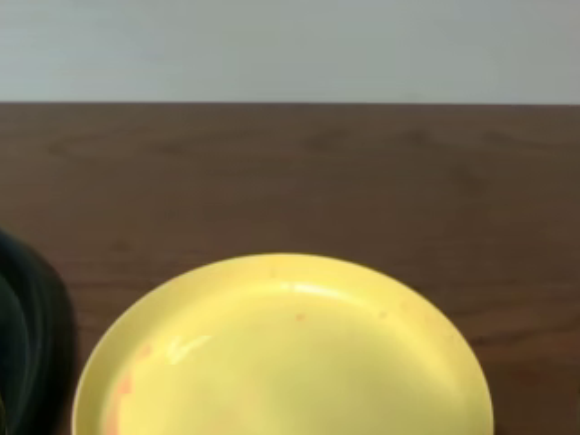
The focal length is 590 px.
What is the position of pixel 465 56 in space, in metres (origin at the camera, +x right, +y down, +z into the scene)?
(0.174, -0.161, 0.582)

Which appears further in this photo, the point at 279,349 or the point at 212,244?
the point at 212,244

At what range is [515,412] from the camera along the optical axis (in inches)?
11.54

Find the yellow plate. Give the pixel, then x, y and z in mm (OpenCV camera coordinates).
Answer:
(284, 388), at (-3, 84, 291)

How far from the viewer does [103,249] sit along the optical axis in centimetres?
40.1

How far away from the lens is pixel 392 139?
1.770 feet

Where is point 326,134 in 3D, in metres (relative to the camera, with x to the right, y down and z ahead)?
(0.033, -0.078, 0.550)

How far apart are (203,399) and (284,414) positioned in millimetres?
40

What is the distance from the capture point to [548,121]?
572 millimetres

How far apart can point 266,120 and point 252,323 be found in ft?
0.969

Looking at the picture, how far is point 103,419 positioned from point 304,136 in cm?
34.0

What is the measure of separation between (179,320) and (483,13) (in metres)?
0.425

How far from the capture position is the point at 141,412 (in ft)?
0.911

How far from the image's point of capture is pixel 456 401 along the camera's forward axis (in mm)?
277

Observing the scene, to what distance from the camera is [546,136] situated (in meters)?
0.546

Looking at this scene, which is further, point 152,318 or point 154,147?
point 154,147

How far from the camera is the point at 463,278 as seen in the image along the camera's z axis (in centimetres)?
37.7

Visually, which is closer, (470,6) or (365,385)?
(365,385)
